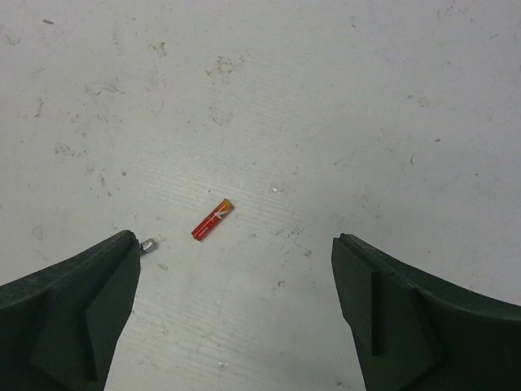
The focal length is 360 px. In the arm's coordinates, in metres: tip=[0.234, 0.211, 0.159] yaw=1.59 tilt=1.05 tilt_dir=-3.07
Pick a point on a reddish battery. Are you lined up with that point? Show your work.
Reddish battery: at (224, 208)
Spot straight below the gripper: (256, 247)
Gap right in the picture ~ -0.026 m
Gap up in the picture ~ 0.034 m
Picture right, in the arm's axes = (cos(yaw), sin(yaw)) = (cos(1.59), sin(1.59)) = (-0.019, 1.000)
Picture up, in the arm's axes = (-sin(yaw), cos(yaw)) = (-1.000, -0.019)
Move = gap right * picture right + gap up * picture up = -0.026 * (-0.019, 1.000) + 0.034 * (-1.000, -0.019) = (-0.034, -0.027) m
Goal = tip + move = (0.234, 0.211) + (-0.034, -0.027) = (0.200, 0.184) m
Distance to move = sqrt((-0.034)**2 + (-0.027)**2) = 0.043 m
Lined up (within 0.02 m)? 0.043 >= 0.02, so no
